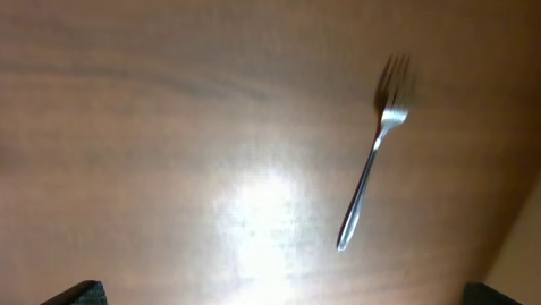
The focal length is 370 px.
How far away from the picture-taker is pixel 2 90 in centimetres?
23.9

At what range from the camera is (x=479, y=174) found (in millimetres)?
419

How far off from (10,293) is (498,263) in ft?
1.910

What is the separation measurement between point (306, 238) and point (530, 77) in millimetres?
287

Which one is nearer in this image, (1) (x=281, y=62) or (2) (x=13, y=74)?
(2) (x=13, y=74)

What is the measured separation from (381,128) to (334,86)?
0.232 feet

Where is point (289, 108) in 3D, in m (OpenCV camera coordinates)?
(0.016, -0.037, 0.308)

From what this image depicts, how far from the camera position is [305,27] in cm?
28.2

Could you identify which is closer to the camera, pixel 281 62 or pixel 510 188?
pixel 281 62

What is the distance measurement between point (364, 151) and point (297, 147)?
0.071 m

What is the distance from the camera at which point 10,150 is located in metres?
0.256

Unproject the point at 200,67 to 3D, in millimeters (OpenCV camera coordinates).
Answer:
(-51, -62, 271)

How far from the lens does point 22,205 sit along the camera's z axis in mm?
276

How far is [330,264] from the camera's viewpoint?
411 millimetres

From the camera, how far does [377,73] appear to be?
318mm

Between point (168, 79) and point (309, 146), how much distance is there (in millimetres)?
134

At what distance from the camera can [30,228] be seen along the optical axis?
0.285 meters

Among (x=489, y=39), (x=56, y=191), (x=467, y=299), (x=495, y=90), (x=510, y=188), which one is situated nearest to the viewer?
(x=467, y=299)

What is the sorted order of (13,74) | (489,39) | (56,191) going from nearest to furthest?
(13,74) → (56,191) → (489,39)

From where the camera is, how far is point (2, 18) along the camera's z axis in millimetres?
223

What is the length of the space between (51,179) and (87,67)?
9.0 cm

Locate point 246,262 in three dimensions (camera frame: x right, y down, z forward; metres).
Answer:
(-0.024, 0.111, 0.370)

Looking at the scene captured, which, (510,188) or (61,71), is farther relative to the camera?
(510,188)
